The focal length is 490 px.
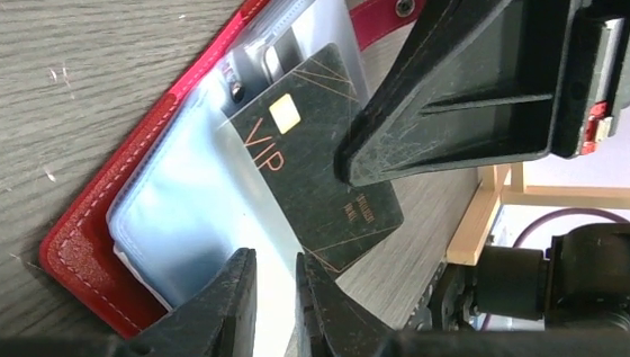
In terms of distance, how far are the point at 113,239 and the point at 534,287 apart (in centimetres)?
38.1

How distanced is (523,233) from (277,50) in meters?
0.426

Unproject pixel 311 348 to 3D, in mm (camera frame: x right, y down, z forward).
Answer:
(-1, 27, 77)

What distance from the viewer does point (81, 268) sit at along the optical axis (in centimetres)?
10.8

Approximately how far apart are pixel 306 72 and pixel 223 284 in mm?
82

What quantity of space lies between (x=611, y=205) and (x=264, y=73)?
0.419m

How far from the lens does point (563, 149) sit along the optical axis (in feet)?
0.624

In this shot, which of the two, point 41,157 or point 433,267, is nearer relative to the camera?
point 41,157

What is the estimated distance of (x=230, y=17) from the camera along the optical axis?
0.159 meters

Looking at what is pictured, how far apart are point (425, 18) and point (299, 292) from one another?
0.120 meters

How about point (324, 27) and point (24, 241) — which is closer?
point (24, 241)

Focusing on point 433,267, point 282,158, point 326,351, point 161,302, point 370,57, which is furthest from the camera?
point 433,267

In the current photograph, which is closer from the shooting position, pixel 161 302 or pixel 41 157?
pixel 41 157

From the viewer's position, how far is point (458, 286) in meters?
0.411

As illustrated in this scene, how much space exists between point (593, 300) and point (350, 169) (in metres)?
0.295

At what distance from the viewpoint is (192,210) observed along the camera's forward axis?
134 millimetres

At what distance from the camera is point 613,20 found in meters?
0.168

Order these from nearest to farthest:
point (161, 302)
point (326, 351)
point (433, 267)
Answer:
point (326, 351) < point (161, 302) < point (433, 267)

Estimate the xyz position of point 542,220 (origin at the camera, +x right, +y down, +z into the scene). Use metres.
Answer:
(0.229, 0.043, 0.504)

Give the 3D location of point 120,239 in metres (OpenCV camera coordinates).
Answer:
(-0.046, 0.015, 0.112)

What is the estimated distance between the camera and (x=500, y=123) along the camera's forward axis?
19.6 centimetres

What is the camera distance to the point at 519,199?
49.6 cm

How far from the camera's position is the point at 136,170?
0.121 meters
